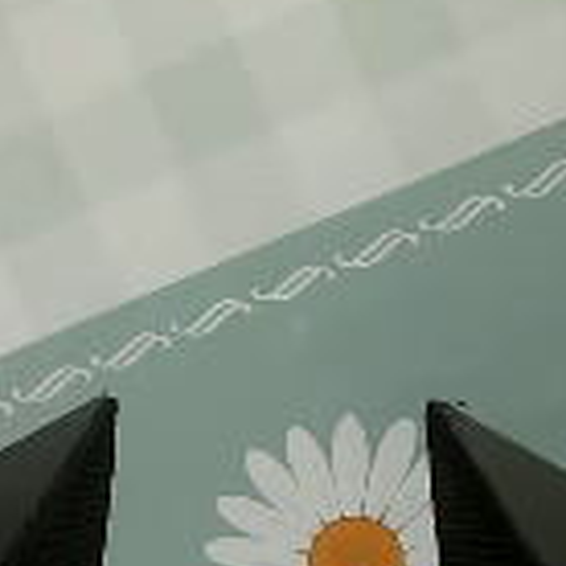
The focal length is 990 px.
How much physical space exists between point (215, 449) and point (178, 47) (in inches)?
6.19

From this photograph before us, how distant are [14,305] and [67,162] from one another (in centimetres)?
6.1

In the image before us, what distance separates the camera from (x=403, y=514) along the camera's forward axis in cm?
39.1

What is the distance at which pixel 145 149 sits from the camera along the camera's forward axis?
0.380m

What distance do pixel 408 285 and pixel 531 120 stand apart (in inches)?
3.04

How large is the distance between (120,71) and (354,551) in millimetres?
209

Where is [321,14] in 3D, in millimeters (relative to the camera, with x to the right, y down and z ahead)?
(15, -101, 370)

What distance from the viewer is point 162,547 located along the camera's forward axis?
1.308ft

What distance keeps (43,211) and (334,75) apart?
0.125 metres

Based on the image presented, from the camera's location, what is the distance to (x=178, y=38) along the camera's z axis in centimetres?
37.4

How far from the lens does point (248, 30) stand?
37.2cm

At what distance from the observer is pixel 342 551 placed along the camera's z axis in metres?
0.394

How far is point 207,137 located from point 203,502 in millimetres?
145

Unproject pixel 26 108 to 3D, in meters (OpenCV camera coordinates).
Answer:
(-0.099, -0.067, 0.381)

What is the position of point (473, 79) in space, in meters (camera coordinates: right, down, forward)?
(0.072, -0.076, 0.370)

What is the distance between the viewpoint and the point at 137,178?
38.2 cm

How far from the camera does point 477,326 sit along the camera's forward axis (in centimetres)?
38.1

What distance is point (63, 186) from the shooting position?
38.4cm
